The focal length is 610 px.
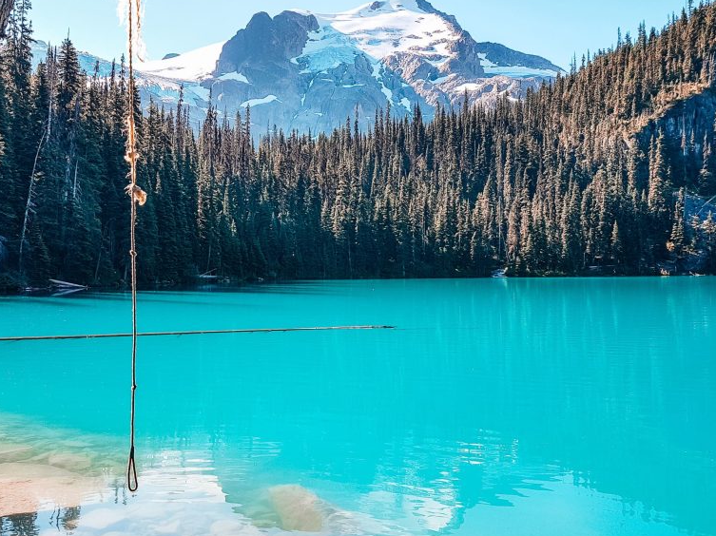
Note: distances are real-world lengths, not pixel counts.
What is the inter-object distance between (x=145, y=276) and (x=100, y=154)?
14354 mm

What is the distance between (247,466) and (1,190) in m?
51.0

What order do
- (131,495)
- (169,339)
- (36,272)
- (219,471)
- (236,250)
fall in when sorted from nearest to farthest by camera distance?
(131,495) < (219,471) < (169,339) < (36,272) < (236,250)

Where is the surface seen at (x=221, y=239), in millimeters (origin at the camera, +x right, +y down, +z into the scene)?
(-17536, -3583, 77254)

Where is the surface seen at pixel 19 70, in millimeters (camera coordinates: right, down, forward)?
(-35297, -20561, 61919)

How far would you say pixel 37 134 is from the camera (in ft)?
188

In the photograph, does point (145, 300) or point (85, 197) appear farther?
point (85, 197)

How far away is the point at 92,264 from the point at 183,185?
20.7 metres

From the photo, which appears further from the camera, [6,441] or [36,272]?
[36,272]

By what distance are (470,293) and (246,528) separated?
5857 centimetres

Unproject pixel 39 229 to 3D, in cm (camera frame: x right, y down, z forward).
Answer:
(-2843, -343, 5321)

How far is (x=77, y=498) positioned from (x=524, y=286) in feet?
246

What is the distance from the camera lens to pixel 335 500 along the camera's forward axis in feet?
30.4

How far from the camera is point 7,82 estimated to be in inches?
2252

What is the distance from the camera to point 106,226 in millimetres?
62711

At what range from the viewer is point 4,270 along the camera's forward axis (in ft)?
165

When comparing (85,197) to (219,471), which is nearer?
(219,471)

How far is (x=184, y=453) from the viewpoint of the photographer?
1134cm

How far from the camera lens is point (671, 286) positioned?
7518 centimetres

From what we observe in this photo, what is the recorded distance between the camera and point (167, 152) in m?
76.2

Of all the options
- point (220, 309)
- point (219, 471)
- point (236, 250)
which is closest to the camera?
point (219, 471)

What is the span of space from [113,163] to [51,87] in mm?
10436

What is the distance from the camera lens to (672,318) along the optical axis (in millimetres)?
37098
